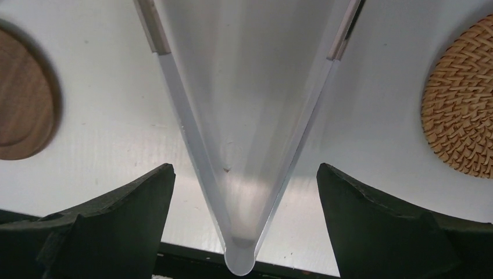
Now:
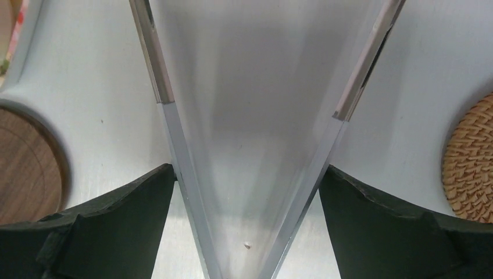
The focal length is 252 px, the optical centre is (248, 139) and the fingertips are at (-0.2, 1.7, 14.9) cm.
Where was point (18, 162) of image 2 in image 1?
[11, 79]
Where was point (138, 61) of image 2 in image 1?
out of view
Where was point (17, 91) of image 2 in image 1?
out of view
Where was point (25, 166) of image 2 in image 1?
[18, 83]
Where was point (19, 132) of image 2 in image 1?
[8, 49]
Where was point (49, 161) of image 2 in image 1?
[39, 79]
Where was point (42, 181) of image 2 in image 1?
[35, 98]
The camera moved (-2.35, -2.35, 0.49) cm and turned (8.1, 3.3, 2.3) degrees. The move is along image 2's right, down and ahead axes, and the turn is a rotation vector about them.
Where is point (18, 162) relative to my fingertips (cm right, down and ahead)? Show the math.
Same point in image 1: (11, 79)
Lens distortion: small
Corrected for the turn = (11, 79) rotated by (-8.1, -3.3, -2.3) degrees = (-14, 123)
Shift in y = 123 - 162 = -39 px
Pixels from centre = 123 - 139 = -16 px
Depth = (focal length * move down - pixels from centre * move ahead) / shift = (252 * (-2.35) - (-16) * 0.49) / (-39) = (-592.2 - (-7.84)) / (-39) = -584.36 / (-39) = 15.0 cm
Right of the camera ~ -13.9 cm
Down from the camera ~ 1.4 cm
From the fingertips = (right, down, depth) - fingertips = (-13.9, 1.4, 15.0) - (-0.2, 1.7, 14.9) = (-13.7, -0.3, 0.1) cm
Between the fingers? no
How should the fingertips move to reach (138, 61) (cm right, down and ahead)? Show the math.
Same point in image 1: out of view, so can't triangulate
Depth by eye ~ 14.4 cm
Right of the camera = (x - centre x) * depth / focal length = (138 - 248) * 14.4 / 252 = -6.3 cm
Down from the camera = (y - centre y) * depth / focal length = (61 - 139) * 14.4 / 252 = -4.5 cm
From the fingertips = (right, down, depth) - fingertips = (-6.3, -4.5, 14.4) - (-0.2, 1.7, 14.9) = (-6.1, -6.2, -0.5) cm
Between the fingers? no
